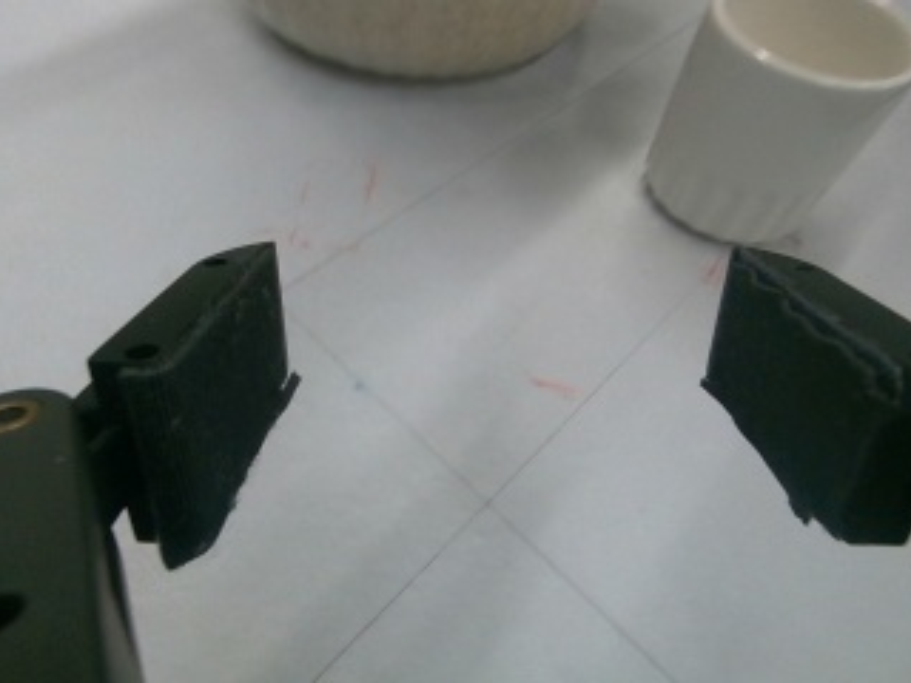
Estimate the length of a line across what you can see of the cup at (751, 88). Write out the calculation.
True size ≈ 6.2 cm
Endpoints: (691, 41), (847, 165)
Size in the image = √((847 - 691)² + (165 - 41)²) = 199 px
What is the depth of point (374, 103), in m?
0.25
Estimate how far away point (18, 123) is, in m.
0.23
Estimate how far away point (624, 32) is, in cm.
29.6
